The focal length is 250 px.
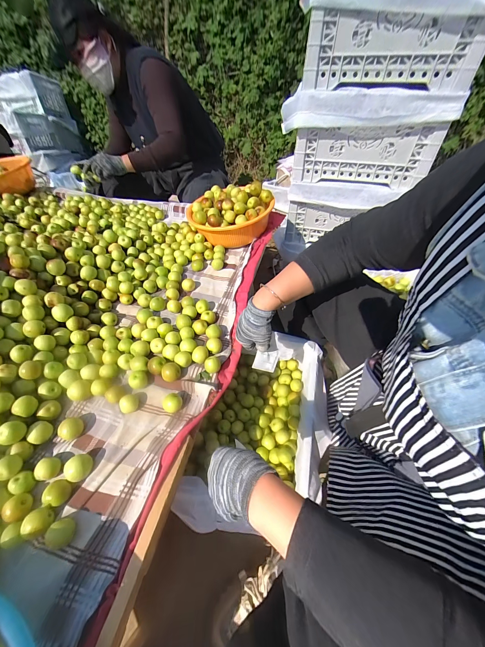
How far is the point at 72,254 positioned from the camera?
0.598 meters

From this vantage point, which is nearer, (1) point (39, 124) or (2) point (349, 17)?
(2) point (349, 17)

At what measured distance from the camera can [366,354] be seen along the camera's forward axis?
0.502 meters

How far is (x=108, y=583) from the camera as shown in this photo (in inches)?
11.83

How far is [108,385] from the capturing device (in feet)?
1.525

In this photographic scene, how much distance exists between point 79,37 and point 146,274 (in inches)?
43.27

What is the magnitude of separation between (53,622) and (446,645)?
388 millimetres

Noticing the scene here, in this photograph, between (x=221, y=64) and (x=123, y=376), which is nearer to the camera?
(x=123, y=376)

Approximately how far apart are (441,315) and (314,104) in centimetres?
76.4

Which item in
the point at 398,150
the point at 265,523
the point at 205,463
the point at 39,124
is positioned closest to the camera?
the point at 265,523

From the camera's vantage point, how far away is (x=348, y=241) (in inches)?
14.76

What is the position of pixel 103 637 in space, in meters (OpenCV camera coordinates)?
(-0.151, 0.339, 0.269)

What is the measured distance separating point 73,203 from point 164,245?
450 mm

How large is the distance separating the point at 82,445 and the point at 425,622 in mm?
452

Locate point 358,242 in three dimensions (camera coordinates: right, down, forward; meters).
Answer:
(0.169, -0.118, 0.363)

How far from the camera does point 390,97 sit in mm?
641

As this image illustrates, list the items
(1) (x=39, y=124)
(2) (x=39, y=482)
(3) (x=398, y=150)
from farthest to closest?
(1) (x=39, y=124), (3) (x=398, y=150), (2) (x=39, y=482)

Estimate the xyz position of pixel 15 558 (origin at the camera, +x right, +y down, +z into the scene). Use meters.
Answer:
(-0.286, 0.296, 0.313)

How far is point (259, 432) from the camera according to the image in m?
0.607

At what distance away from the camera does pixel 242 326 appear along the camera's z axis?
0.448 metres

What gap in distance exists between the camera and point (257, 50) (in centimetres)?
148.2

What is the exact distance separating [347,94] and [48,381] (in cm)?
95.9

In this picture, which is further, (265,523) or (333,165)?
(333,165)
